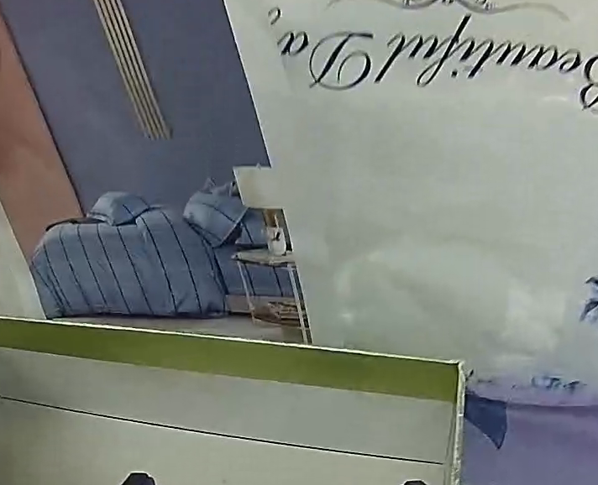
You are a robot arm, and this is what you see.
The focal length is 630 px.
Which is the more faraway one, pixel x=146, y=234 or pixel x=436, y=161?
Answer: pixel x=146, y=234
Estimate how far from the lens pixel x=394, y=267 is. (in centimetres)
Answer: 29.9
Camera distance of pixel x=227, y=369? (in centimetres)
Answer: 29.0
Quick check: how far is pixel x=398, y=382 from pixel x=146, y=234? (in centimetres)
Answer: 14.9
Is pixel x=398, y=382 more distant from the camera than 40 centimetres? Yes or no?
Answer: No.
